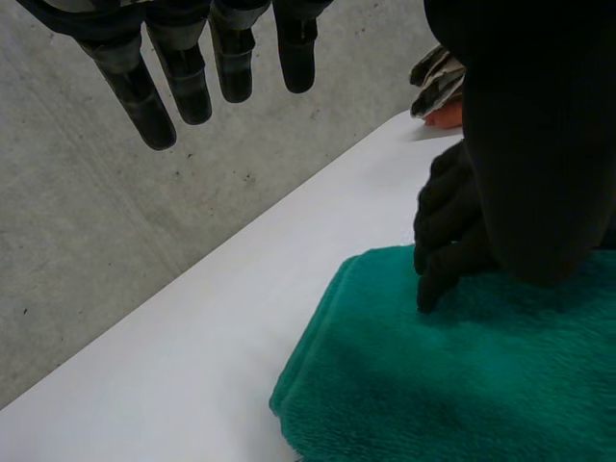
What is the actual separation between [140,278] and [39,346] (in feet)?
0.564

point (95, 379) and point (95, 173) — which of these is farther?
point (95, 173)

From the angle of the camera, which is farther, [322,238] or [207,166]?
[207,166]

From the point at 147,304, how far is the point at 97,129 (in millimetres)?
294

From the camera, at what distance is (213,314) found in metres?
0.471

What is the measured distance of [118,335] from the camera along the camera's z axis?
1.897ft

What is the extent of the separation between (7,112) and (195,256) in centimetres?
34.8

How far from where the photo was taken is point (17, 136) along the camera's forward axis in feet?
1.767

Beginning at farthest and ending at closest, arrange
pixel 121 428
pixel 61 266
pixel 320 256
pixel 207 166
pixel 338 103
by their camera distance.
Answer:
pixel 338 103 > pixel 207 166 > pixel 61 266 > pixel 320 256 > pixel 121 428

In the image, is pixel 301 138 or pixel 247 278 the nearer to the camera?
pixel 247 278

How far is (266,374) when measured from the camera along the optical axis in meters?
0.324

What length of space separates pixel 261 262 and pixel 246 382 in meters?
0.226

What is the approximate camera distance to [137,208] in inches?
24.94

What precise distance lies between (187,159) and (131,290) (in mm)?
246

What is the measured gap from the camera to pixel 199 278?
615mm

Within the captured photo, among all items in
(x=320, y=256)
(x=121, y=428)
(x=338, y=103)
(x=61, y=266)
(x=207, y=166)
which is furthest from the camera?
(x=338, y=103)

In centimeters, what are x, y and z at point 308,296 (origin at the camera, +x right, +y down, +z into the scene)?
(0.0, 6.5, 39.4)

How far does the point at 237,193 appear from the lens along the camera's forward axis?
2.393ft

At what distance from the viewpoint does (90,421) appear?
0.402 metres

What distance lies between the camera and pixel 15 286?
0.551 meters

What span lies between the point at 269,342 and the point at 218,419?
8.0 cm

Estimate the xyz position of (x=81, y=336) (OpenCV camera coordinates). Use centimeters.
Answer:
(-36.6, 16.4, 60.3)

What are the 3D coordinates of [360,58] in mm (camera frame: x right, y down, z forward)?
(119, -406, 867)
